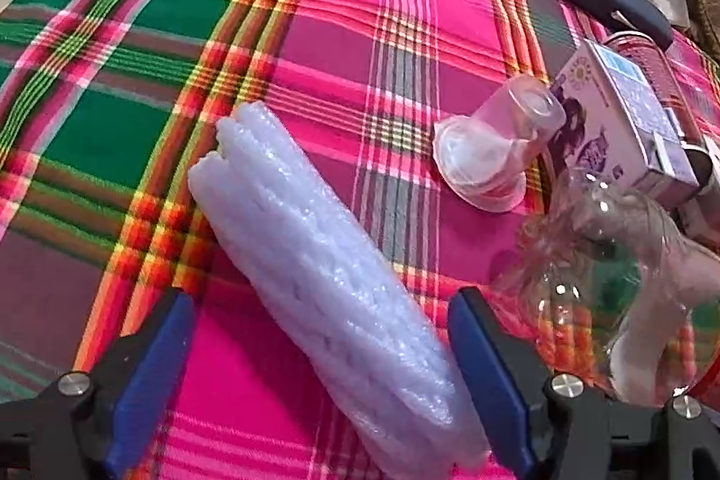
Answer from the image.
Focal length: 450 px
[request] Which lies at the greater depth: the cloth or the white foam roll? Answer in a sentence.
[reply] Given the cloth and the white foam roll, the farther one from the lens is the cloth.
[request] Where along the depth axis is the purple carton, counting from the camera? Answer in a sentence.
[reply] The z-distance from the camera to the purple carton is 0.134 meters.
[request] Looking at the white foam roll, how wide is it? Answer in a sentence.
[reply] The estimated width of the white foam roll is 0.031 meters.
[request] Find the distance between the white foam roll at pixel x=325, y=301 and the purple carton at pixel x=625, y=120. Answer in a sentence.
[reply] The white foam roll and the purple carton sit about 0.124 meters from each other.
